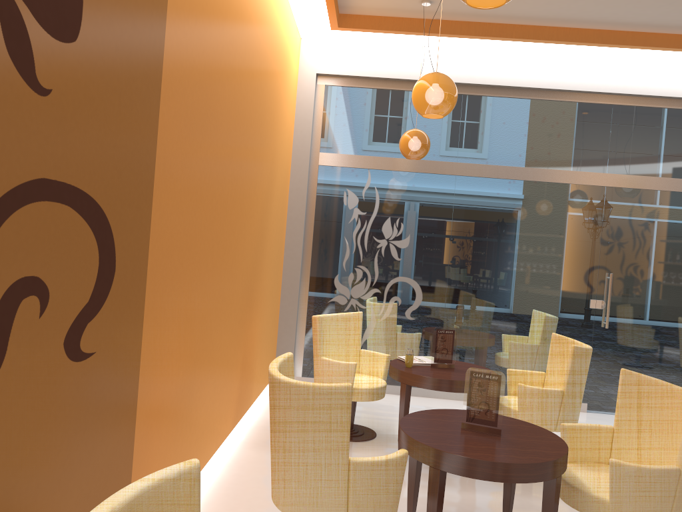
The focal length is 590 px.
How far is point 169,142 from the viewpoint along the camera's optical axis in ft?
8.97

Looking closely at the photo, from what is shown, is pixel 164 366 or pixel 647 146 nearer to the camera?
pixel 164 366

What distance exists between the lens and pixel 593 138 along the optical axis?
256 inches

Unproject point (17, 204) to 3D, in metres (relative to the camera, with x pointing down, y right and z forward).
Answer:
(-0.14, -0.88, 1.61)

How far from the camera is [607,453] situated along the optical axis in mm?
3464

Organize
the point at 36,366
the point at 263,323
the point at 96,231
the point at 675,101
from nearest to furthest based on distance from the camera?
the point at 36,366
the point at 96,231
the point at 263,323
the point at 675,101

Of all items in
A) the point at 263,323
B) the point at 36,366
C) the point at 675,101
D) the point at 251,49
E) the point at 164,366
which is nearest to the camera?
the point at 36,366

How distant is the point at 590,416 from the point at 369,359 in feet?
8.98

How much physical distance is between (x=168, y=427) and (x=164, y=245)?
0.97 meters

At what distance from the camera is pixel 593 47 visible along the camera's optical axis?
242 inches

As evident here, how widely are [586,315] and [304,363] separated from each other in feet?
10.4

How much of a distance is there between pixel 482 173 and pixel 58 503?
18.1 ft

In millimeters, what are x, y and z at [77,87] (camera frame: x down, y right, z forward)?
(-536, -837, 1876)

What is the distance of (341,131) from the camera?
21.8ft

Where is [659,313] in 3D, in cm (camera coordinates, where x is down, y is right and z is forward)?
(63, 349, 648)

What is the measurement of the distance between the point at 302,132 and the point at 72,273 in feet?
16.0

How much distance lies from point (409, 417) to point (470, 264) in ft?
11.5

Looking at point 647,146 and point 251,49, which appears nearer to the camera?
point 251,49

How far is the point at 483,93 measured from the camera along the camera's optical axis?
6.54 meters

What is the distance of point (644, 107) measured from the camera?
6462 millimetres

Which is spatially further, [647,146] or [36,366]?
[647,146]

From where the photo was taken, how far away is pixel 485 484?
4.21m

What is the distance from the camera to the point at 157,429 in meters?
2.89
